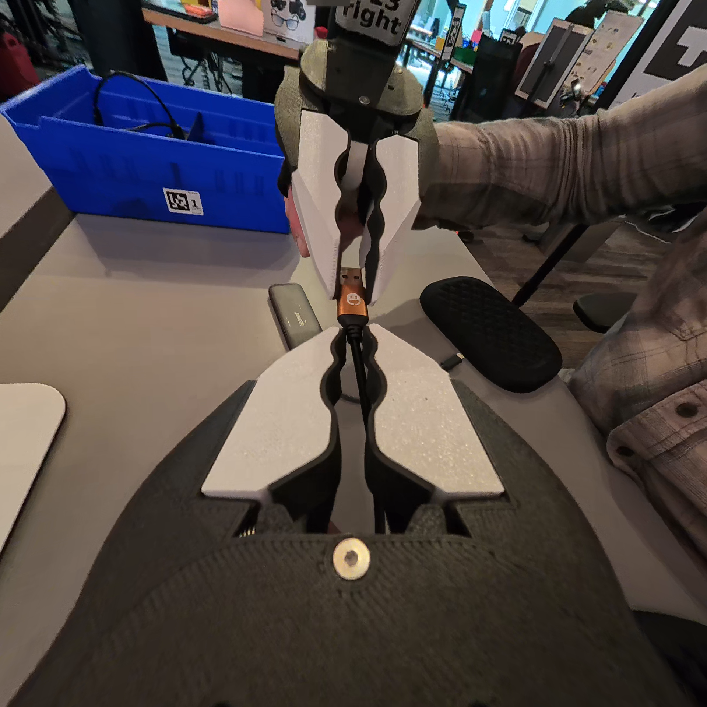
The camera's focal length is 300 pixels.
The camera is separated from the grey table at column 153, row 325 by 29.0 cm.
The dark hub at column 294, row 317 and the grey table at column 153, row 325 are 13.6 cm apart.
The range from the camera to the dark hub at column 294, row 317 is 32.1 cm.
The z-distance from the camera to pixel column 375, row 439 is 7.4 cm.
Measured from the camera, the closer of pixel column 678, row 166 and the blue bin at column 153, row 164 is pixel column 678, row 166.
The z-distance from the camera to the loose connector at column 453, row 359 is 32.6 cm.
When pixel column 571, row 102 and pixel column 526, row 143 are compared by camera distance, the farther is pixel column 571, row 102.
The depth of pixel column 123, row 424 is 22.8 cm.
